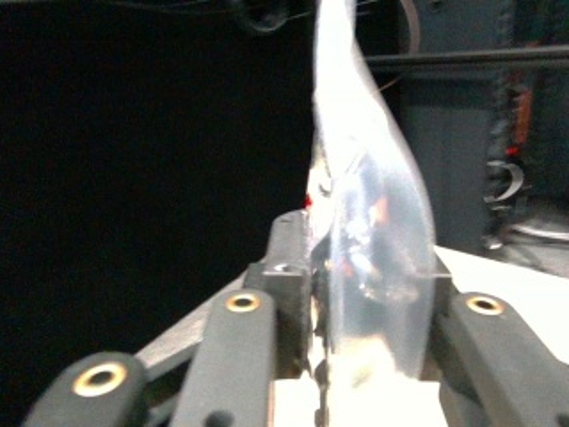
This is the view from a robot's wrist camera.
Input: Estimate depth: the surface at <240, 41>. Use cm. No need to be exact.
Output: Its depth is about 97cm.
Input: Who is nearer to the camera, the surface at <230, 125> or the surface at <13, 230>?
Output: The surface at <13, 230> is in front.
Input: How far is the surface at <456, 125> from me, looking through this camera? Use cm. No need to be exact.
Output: Looks like 112cm.
